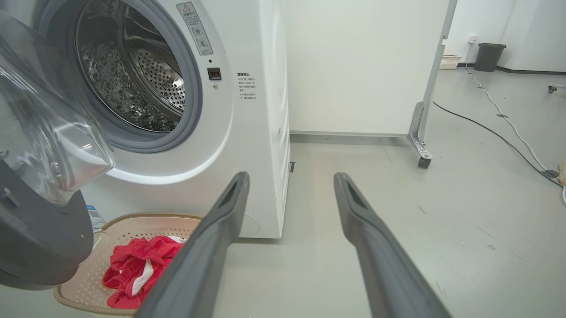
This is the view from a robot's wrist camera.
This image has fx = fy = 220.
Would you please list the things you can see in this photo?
I can see a white front-loading washing machine with its door open, a basket with red and white fabric, a white panel on a wheeled stand, cables on the floor, a dark bin and the gripper's two fingers.
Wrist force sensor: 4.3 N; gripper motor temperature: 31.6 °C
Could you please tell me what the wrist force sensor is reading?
The wrist force sensor is reading 4.3 N.
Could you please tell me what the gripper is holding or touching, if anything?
The gripper is open and isn't holding or touching anything.
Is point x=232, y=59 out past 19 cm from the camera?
Yep.
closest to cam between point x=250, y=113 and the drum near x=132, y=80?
Point x=250, y=113.
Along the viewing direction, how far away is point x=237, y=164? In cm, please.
Approx. 46.1 cm.
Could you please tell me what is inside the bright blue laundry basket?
The basket is beige, not blue; it holds red and white fabric.
